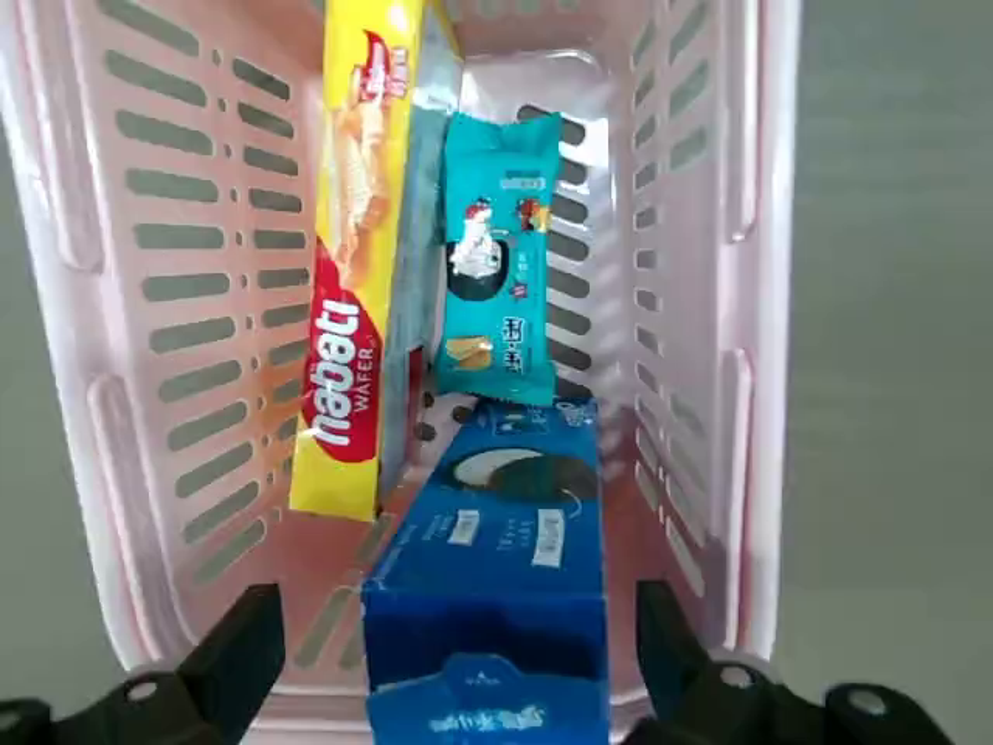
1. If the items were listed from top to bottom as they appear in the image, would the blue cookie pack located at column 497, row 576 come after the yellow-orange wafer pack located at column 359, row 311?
yes
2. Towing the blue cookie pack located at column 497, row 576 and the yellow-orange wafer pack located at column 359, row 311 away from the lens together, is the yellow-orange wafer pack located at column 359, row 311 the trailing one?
no
